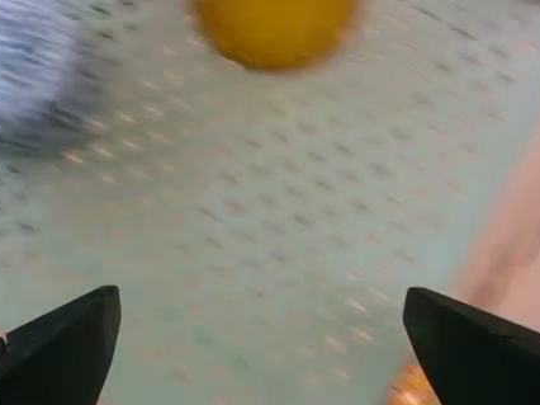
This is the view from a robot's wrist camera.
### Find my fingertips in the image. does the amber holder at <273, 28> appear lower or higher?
higher

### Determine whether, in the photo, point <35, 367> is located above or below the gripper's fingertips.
below

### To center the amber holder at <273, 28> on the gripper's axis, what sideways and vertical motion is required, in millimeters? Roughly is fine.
6 mm to the right; 74 mm up

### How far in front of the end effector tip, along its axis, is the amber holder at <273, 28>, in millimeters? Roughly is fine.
68 mm

